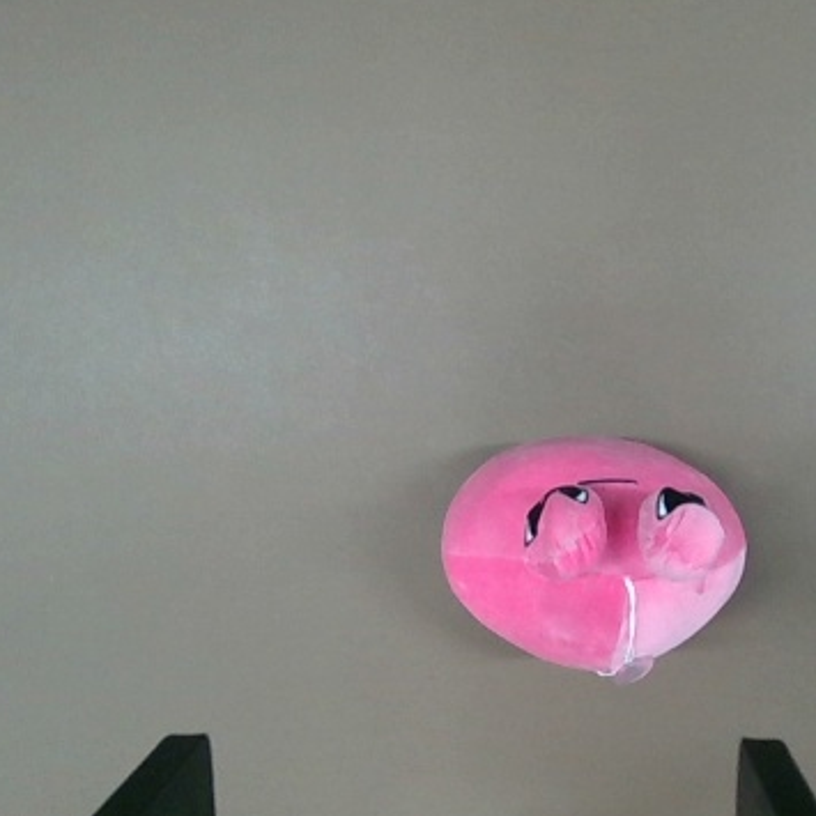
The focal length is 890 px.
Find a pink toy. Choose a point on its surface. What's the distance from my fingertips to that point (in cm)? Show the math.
Where the fingertips would meet: at (475, 792), depth ≈ 16.4 cm
Pink toy: at (594, 550), depth ≈ 46.0 cm
Forward = object depth - fingertip depth = 46.0 - 16.4 = 29.6 cm
Right of the fingertips ≈ 4.3 cm
Down from the fingertips ≈ -1.3 cm
Distance = sqrt(forward^2 + right^2 + down^2) = sqrt(29.6^2 + 4.3^2 + (-1.3)^2) = 29.9 cm
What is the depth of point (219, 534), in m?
0.640
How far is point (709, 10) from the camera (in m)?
0.613
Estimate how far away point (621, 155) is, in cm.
62.0
